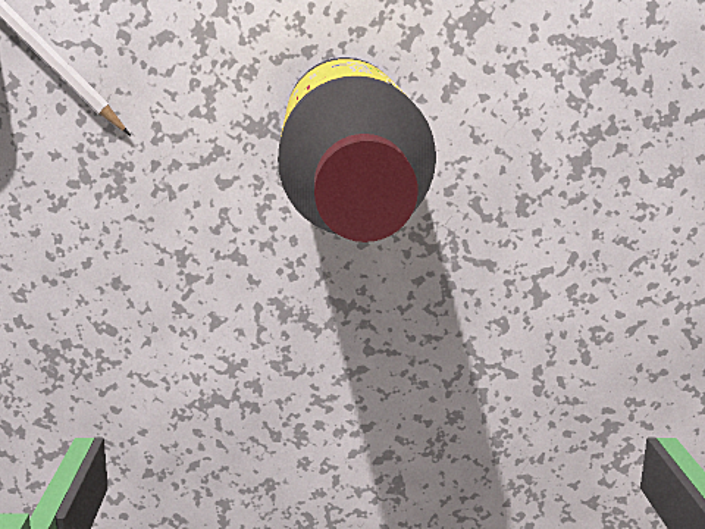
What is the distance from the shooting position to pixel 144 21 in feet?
1.224

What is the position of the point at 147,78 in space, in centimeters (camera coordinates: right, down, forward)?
(-9.6, -8.7, 38.1)

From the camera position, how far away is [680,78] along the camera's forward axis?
1.293 ft

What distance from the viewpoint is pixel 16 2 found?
1.206ft

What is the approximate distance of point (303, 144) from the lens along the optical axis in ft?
0.874

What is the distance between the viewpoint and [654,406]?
0.447 metres

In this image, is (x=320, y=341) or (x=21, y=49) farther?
(x=320, y=341)

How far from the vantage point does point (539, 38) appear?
385 millimetres

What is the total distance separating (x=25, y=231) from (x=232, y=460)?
163mm

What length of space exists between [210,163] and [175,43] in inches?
2.29

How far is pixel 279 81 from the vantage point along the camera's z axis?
15.14 inches

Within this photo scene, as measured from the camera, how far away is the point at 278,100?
38.7 centimetres

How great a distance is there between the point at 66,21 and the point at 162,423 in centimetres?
21.0

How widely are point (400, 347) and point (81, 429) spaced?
0.579 ft

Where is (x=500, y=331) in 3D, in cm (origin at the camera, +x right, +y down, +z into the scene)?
(7.6, 3.5, 42.9)

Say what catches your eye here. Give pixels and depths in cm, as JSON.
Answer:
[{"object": "pencil", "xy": [55, 60], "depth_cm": 37.0}, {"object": "bottle", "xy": [362, 162], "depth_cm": 23.6}]

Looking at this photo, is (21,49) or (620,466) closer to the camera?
(21,49)
